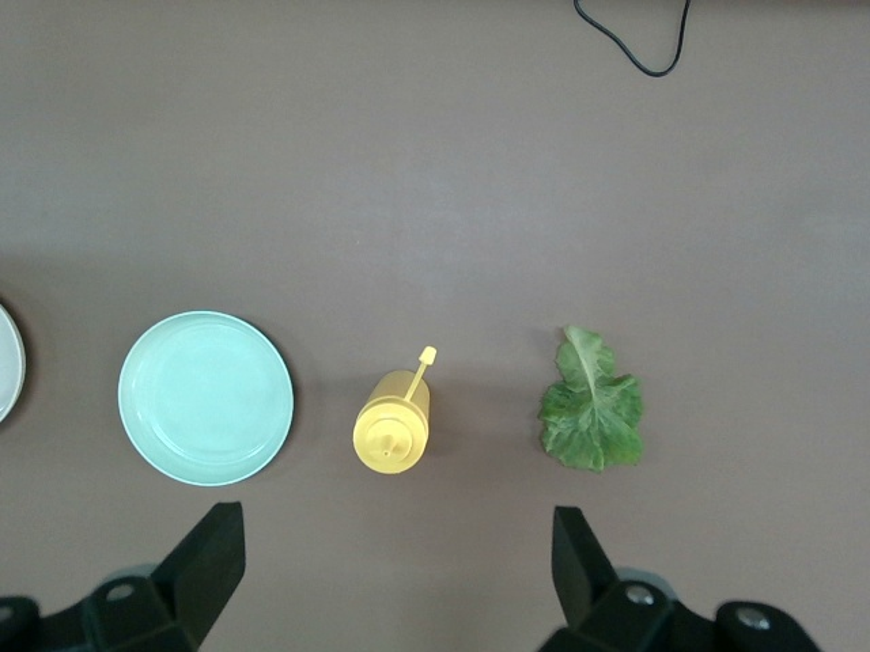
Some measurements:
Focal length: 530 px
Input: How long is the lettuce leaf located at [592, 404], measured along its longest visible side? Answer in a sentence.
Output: End to end, the lettuce leaf located at [592, 404] spans about 15.5 cm.
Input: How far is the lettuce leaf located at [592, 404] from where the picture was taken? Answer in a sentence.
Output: In this image, the depth of the lettuce leaf located at [592, 404] is roughly 57.2 cm.
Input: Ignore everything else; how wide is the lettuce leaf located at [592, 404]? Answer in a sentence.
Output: The span of the lettuce leaf located at [592, 404] from edge to edge is 11.0 cm.
